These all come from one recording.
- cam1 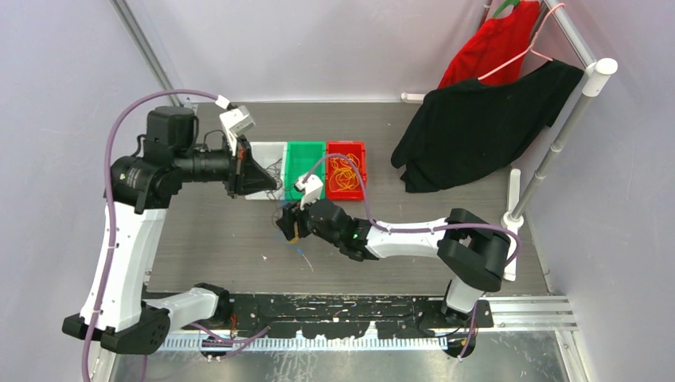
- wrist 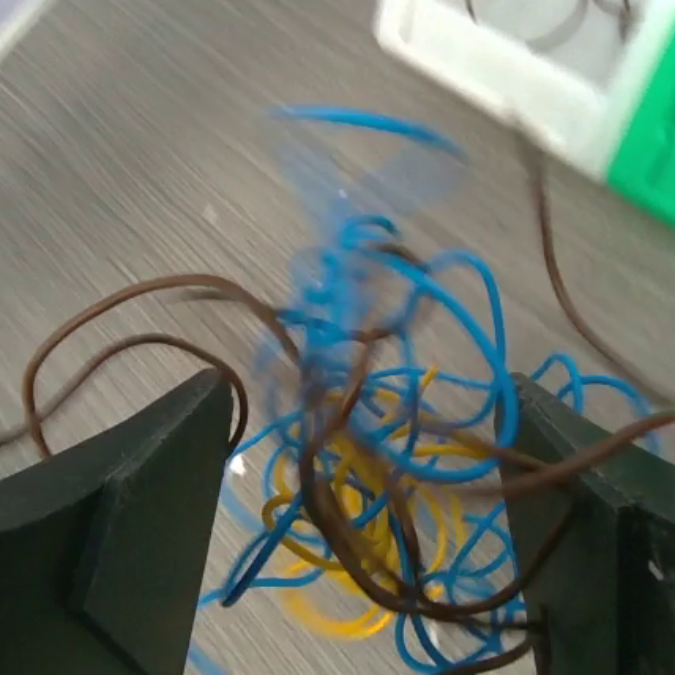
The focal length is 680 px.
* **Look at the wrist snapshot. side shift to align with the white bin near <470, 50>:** right by 0.04 meters
